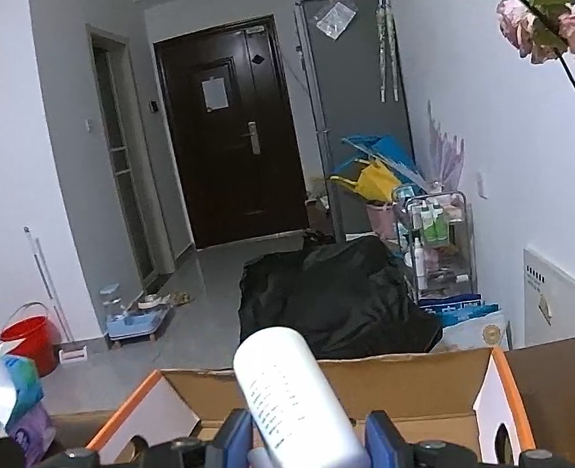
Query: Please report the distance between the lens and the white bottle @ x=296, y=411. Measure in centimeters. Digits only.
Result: 13
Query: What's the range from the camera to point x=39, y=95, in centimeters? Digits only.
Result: 242
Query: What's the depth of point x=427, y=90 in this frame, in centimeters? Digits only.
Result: 225
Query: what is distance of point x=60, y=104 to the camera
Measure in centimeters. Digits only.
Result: 266
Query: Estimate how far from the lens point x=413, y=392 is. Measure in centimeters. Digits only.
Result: 42
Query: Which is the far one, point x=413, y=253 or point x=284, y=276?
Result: point x=413, y=253
